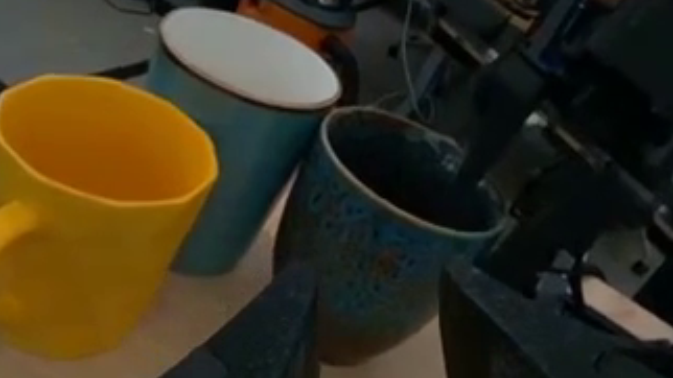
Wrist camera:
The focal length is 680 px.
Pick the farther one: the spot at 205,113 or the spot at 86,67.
The spot at 86,67.
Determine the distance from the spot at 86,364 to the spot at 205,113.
Approx. 123 millimeters.
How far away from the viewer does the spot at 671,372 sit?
Approx. 721 millimeters.
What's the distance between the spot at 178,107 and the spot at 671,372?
Approx. 639 millimeters.
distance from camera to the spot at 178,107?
Approx. 307 millimeters.
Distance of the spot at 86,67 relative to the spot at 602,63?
Approx. 2481 millimeters.
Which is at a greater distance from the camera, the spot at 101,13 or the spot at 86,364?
The spot at 101,13.
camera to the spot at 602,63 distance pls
Approx. 288 millimeters.
